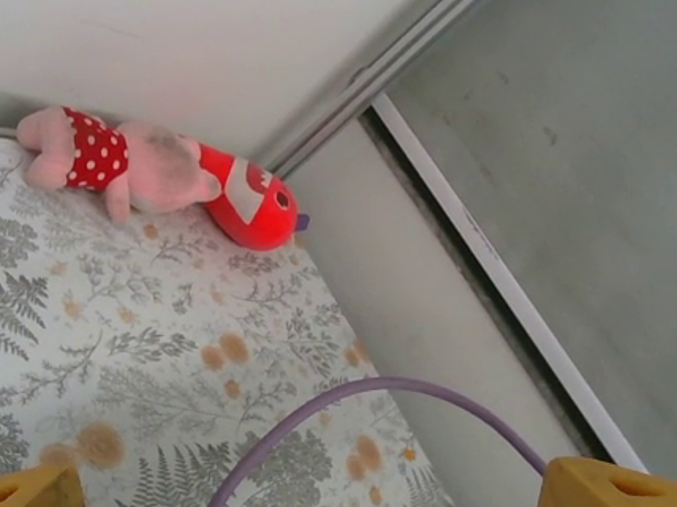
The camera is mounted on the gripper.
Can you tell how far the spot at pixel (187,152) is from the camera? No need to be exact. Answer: That's 0.70 m.
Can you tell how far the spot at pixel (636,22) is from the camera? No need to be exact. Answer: That's 0.81 m.
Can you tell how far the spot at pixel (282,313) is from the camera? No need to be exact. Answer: That's 0.80 m.
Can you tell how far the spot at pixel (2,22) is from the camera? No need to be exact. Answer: That's 0.56 m.
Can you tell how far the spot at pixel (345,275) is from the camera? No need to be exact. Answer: That's 1.05 m.
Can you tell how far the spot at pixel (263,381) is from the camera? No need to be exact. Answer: That's 0.69 m.
